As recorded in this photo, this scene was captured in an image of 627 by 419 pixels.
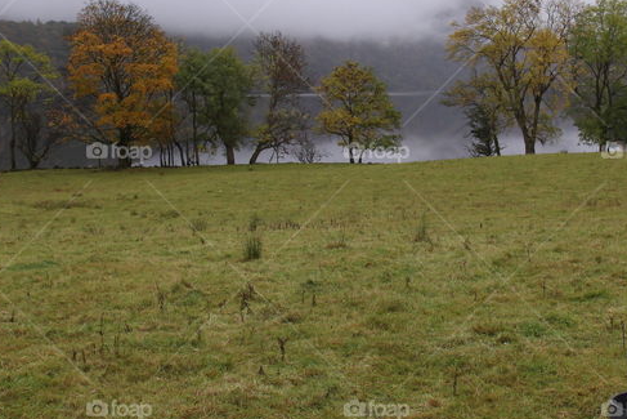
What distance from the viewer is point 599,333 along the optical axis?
888 centimetres

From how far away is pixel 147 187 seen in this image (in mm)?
34914

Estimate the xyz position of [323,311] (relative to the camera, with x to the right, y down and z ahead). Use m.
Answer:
(0.18, 1.57, 10.43)

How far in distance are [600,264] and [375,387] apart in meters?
7.03

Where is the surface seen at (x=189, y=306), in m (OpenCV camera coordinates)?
(-1.98, 1.55, 10.99)

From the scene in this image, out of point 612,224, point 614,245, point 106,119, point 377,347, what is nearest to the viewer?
point 377,347

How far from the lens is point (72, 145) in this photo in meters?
70.1

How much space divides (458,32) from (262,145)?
61.4 feet

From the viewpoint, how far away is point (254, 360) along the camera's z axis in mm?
8536

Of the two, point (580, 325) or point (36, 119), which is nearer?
point (580, 325)

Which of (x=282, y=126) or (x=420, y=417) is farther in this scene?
(x=282, y=126)

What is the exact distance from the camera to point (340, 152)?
59502 mm

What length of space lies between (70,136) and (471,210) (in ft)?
134

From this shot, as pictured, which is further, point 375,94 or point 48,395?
point 375,94

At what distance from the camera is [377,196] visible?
26.4 m

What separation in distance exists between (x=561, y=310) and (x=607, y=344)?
4.89ft

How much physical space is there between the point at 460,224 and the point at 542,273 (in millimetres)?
6387

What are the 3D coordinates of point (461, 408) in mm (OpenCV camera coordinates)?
(1548, 2054, 6942)

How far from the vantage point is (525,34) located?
47686 millimetres

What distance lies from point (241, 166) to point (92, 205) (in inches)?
832

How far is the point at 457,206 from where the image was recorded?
75.2ft

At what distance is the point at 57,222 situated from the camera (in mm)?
22363

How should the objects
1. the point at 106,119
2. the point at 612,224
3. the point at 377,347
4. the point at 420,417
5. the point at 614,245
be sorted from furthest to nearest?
the point at 106,119 → the point at 612,224 → the point at 614,245 → the point at 377,347 → the point at 420,417
